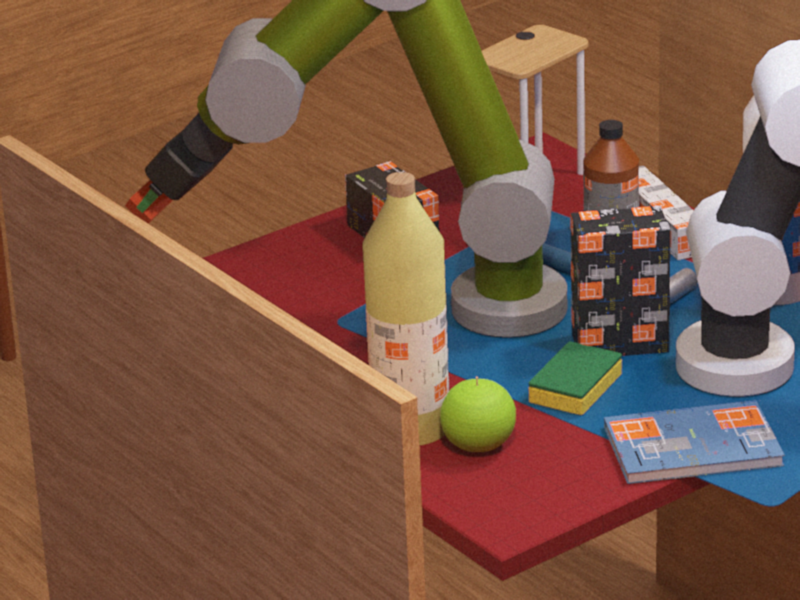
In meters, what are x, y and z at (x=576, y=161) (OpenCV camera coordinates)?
(0.235, -0.185, 3.766)

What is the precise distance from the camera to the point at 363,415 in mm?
2822

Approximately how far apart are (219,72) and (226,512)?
0.494 meters

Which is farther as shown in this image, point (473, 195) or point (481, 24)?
point (481, 24)

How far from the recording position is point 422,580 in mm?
2867

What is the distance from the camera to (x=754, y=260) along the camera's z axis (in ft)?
10.296

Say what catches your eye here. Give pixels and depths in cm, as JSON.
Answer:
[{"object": "book", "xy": [693, 442], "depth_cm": 310.4}, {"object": "bottle", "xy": [610, 171], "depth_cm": 347.9}]

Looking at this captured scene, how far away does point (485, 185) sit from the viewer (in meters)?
3.268

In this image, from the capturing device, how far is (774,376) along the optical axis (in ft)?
10.533

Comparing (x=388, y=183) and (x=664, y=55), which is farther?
(x=664, y=55)

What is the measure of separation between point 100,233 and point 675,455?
0.689 m

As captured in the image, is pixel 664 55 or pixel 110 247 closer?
pixel 110 247

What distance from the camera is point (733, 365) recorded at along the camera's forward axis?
3.206m

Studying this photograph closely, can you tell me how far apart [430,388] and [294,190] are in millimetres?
2532

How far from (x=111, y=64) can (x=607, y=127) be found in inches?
96.88

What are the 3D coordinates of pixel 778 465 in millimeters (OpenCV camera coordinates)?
(413, 181, 3080)

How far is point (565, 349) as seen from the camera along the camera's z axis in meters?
3.268

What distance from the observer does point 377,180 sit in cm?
357.3
